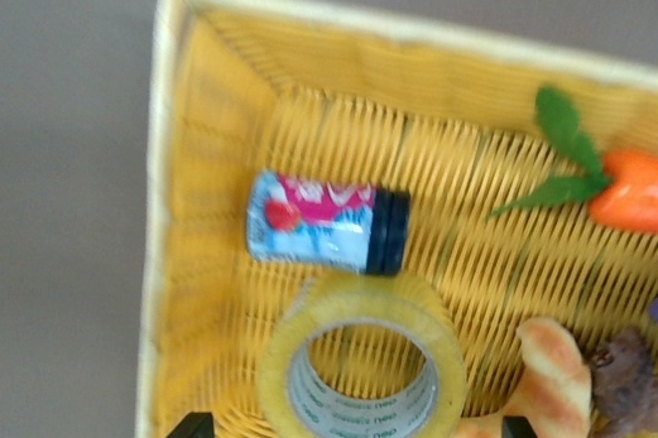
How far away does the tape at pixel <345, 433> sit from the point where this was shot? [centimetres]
It's roughly 27.9 cm from the lens.

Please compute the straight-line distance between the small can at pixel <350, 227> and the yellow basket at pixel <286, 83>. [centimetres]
Just about 8.7 cm.

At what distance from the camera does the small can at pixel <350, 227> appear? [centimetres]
That's 23.9 cm.

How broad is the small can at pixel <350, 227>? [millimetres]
Best guess: 41 mm.

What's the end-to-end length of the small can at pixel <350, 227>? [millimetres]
About 78 mm, I think.

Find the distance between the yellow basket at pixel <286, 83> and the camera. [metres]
0.258 m.

